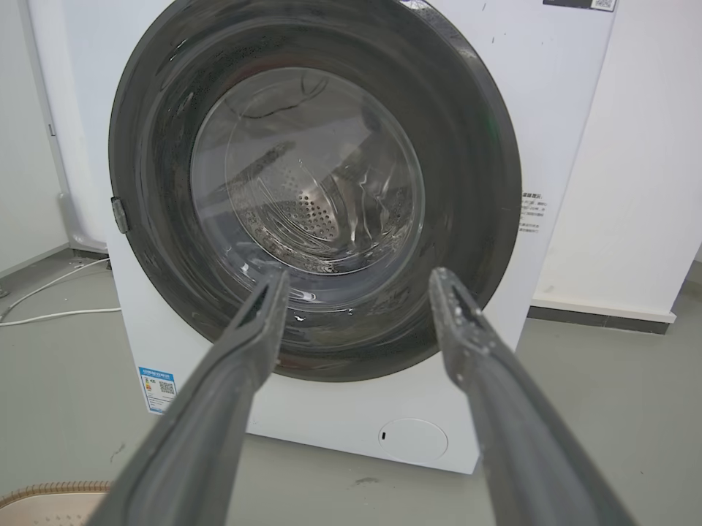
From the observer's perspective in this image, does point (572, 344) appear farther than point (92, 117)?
Yes

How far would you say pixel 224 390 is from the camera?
0.246ft

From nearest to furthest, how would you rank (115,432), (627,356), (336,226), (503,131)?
1. (503,131)
2. (336,226)
3. (115,432)
4. (627,356)

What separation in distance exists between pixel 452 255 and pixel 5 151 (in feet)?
4.31

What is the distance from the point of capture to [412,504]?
23.59 inches

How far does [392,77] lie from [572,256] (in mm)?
878

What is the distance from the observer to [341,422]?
0.62 meters

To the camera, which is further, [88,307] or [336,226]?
[88,307]

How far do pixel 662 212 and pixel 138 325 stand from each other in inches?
48.00

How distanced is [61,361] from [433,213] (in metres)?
0.96

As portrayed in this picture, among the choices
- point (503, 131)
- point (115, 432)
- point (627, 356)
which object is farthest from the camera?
point (627, 356)

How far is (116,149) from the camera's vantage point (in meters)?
0.43

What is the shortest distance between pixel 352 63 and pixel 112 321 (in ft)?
3.33

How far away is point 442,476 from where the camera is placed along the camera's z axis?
2.124 ft

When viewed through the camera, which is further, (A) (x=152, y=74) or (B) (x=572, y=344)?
(B) (x=572, y=344)

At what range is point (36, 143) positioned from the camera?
109.6 cm

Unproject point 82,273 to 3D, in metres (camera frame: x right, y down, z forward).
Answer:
(-0.949, 0.037, 1.251)

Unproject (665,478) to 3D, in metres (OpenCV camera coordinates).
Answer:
(0.594, 0.409, 0.649)

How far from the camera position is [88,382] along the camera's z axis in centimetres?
79.9

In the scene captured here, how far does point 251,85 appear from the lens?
400 mm

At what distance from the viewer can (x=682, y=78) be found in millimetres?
767

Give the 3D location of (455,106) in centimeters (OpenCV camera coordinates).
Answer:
(9.9, -15.0, 34.0)

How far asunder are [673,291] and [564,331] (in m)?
0.31
